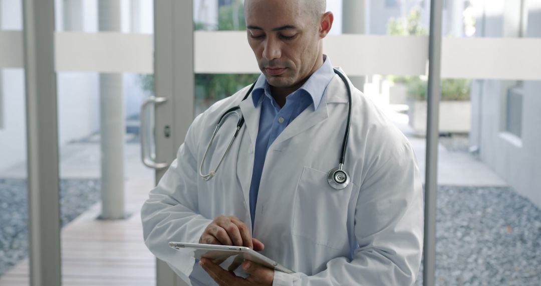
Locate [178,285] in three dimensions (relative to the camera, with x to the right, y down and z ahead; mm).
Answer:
(-387, 597, 2354)

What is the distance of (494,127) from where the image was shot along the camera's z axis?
7.36 ft

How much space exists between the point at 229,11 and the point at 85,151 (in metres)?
0.87

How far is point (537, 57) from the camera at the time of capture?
2146mm

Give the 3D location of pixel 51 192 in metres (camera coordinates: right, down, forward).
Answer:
(-0.96, 0.22, 2.46)

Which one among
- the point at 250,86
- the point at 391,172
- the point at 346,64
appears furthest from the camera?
the point at 346,64

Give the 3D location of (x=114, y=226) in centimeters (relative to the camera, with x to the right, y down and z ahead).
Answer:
(-68, 36, 246)

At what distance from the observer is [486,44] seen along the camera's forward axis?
216 centimetres

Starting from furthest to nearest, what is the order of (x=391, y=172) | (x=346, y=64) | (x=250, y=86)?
(x=346, y=64) → (x=250, y=86) → (x=391, y=172)

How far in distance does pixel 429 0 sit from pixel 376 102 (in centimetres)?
44

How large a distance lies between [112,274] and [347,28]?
1468 millimetres

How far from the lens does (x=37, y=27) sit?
7.70ft

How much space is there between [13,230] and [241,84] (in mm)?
1238

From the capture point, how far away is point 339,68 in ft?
4.50

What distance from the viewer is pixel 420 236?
47.0 inches

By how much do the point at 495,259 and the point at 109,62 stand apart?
1771 mm

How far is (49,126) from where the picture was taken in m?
2.42

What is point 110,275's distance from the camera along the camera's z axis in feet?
8.18

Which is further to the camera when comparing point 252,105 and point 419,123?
point 419,123

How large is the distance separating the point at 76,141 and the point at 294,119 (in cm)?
145

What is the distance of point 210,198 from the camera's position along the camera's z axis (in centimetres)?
138

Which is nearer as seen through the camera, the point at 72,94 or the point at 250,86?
the point at 250,86
